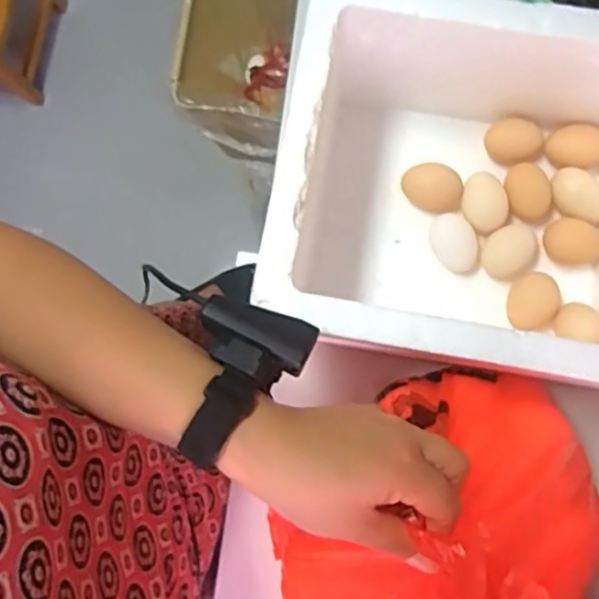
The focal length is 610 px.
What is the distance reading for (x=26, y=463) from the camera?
0.309 metres

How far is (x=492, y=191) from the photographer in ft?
1.842

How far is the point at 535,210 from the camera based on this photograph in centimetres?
56.5

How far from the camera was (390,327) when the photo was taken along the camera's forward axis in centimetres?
41.1

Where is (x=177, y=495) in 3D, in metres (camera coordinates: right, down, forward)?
(-0.087, 0.139, 0.463)

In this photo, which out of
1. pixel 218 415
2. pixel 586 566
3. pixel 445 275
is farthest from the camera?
pixel 445 275

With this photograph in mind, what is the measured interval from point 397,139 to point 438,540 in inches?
15.04

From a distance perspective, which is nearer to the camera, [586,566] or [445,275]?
[586,566]

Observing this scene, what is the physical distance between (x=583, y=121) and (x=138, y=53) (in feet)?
4.554

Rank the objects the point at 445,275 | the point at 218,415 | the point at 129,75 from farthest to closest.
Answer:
the point at 129,75 > the point at 445,275 > the point at 218,415

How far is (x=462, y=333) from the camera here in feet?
1.333

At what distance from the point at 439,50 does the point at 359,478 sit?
0.344 metres

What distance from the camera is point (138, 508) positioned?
0.417 m

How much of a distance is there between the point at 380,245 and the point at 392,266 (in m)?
0.024

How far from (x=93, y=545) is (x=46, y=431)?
78mm

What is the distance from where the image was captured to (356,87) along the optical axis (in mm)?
594

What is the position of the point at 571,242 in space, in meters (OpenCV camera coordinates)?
(0.255, -0.054, 0.555)

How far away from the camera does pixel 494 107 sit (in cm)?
57.4

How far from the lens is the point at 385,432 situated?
362 millimetres

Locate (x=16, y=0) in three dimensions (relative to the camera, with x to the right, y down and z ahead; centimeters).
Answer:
(-76.2, -80.8, 158.9)

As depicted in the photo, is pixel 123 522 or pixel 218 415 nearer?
pixel 218 415

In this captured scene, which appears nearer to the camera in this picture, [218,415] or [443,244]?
[218,415]

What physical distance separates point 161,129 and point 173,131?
0.108 feet
